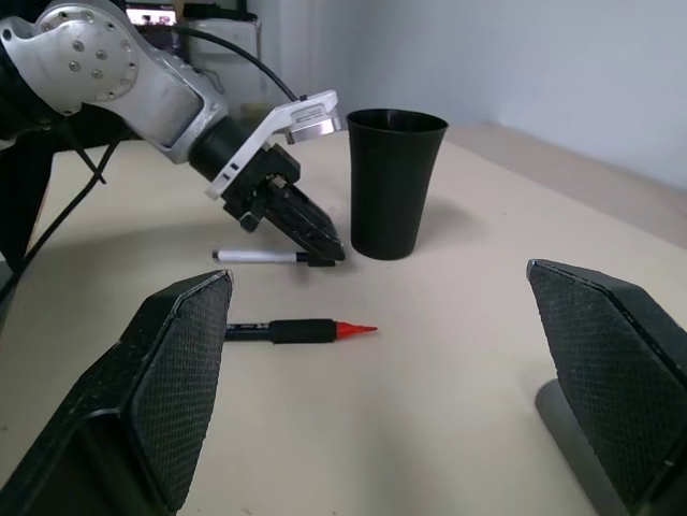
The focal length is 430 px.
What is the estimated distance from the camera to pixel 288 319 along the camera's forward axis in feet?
0.919

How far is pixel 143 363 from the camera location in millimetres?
61

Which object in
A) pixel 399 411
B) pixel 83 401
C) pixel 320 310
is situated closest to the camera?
pixel 83 401

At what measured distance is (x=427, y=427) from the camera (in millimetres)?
228

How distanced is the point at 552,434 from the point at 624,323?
189 mm

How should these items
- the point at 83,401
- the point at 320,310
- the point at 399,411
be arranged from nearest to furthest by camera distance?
the point at 83,401, the point at 399,411, the point at 320,310

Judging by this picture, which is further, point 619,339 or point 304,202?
point 304,202

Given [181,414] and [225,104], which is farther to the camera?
[225,104]

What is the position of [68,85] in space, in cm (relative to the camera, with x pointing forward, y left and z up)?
(25.0, 16.3, 10.4)

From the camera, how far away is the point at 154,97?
0.274m

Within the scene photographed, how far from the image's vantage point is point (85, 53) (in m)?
0.242

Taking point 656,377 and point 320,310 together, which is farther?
point 320,310

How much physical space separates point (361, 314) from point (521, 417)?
0.126m

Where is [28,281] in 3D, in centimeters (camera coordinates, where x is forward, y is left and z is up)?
(33.1, 24.6, -1.8)

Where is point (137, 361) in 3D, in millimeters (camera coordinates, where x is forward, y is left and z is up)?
(61, 29, -15)

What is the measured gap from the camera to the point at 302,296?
331 millimetres

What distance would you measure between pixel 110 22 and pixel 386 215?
223mm

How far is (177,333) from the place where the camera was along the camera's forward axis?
0.070m

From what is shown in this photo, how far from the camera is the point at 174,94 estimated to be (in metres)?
0.277

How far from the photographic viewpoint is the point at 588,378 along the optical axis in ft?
0.253

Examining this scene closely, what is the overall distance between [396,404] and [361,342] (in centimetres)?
5.7

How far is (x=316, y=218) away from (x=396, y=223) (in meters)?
0.068

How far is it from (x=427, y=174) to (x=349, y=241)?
0.339ft
